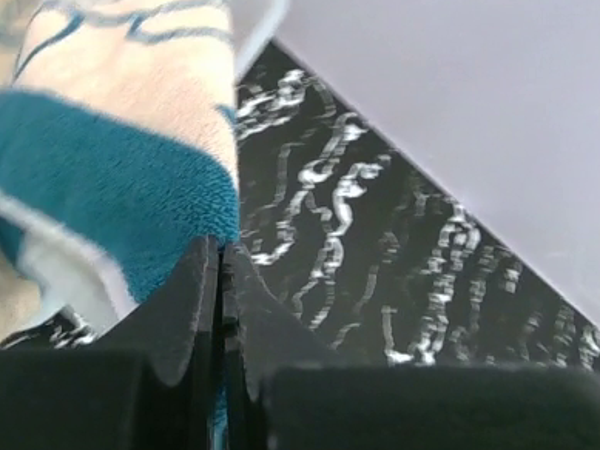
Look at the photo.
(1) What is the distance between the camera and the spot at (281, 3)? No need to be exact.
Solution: 46 cm
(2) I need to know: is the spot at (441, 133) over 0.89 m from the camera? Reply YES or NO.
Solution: NO
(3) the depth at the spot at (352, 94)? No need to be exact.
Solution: 61 cm
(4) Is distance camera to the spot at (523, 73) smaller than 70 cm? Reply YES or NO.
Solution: YES
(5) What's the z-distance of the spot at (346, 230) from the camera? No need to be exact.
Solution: 58 cm
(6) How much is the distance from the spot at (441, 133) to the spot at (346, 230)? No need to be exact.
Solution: 14 cm
